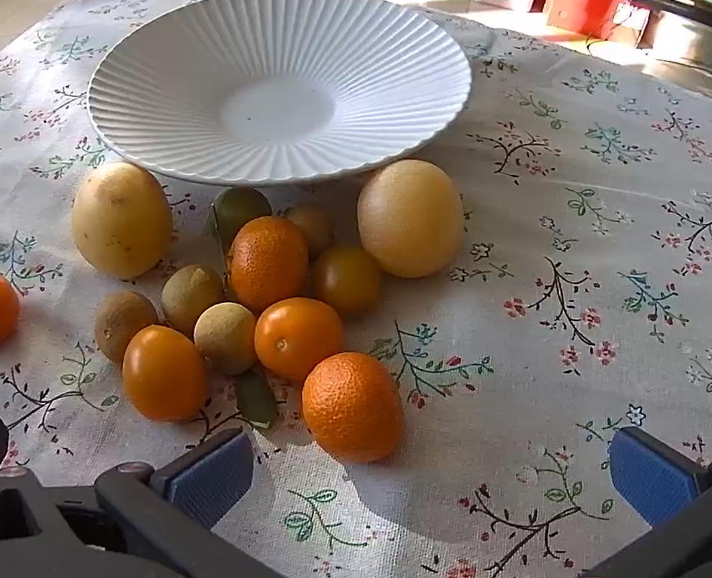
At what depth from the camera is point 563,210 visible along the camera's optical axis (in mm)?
211

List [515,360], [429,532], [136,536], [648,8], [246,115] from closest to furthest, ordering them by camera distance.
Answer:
[136,536], [429,532], [515,360], [246,115], [648,8]

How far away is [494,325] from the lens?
17.4cm

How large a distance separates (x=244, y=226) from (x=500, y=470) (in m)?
0.105

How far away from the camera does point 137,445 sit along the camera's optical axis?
14.7 cm

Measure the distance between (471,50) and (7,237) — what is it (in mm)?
245

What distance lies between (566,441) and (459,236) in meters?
0.074

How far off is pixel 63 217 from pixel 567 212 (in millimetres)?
201

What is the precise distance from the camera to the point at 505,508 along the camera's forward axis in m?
0.138

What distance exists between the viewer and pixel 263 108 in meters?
0.235

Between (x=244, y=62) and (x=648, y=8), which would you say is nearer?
(x=244, y=62)

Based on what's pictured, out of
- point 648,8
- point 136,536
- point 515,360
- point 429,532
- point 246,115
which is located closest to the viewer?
point 136,536

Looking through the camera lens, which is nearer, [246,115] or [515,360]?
[515,360]

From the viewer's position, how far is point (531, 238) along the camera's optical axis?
199 mm

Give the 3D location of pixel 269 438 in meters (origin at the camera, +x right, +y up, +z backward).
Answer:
(-0.025, -0.042, -0.151)

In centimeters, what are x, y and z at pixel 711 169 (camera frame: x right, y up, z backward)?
(18.2, 6.4, -23.9)

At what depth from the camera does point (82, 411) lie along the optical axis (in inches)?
5.94

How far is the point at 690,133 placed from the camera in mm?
258

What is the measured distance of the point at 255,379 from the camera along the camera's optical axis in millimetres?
160

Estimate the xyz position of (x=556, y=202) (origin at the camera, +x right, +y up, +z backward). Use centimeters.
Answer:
(8.1, 3.6, -21.3)

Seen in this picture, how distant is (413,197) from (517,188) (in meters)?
0.068

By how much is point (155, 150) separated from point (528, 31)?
811 mm

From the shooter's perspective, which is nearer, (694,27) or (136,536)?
(136,536)
